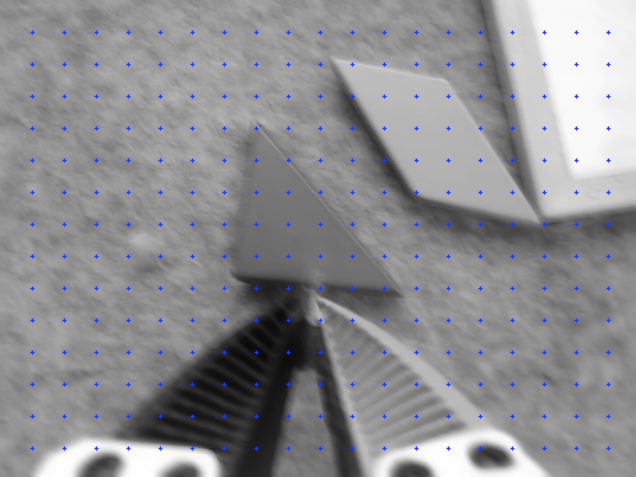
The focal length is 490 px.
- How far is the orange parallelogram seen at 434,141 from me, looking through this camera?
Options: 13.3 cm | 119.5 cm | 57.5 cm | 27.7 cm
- 13.3 cm
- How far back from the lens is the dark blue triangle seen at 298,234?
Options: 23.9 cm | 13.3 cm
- 13.3 cm
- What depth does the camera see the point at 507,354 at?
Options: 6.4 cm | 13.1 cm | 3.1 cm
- 13.1 cm
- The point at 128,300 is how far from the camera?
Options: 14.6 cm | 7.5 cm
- 14.6 cm
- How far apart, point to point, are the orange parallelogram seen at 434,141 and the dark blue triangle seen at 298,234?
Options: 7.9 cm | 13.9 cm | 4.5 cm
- 4.5 cm
